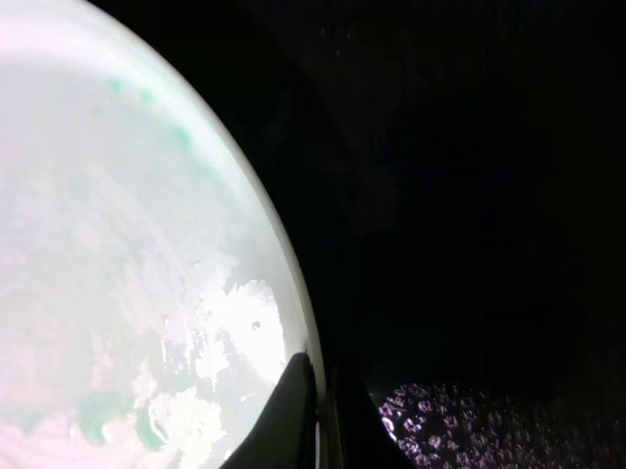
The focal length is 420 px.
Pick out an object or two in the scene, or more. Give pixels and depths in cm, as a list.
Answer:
- wet tray (97, 235): 11.4 cm

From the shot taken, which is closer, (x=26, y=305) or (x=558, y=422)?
(x=558, y=422)

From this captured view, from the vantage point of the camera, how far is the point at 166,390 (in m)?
0.114

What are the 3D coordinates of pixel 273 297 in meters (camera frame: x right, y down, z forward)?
(-0.009, 0.015, 0.100)

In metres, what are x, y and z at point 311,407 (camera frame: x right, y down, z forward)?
(0.000, 0.029, 0.071)

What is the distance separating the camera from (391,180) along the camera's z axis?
0.313ft

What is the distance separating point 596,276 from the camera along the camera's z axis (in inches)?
3.44

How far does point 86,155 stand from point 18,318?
5.6 cm

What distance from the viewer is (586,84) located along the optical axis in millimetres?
83

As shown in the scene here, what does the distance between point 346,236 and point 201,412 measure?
0.061 metres

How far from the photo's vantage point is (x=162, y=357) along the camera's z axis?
0.113 meters

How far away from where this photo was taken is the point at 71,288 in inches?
4.67

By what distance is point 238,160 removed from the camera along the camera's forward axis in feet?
0.324

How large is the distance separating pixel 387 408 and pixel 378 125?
0.222 feet

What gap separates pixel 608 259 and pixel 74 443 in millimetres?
149

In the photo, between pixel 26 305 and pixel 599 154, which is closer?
pixel 599 154

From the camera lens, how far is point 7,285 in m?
0.125
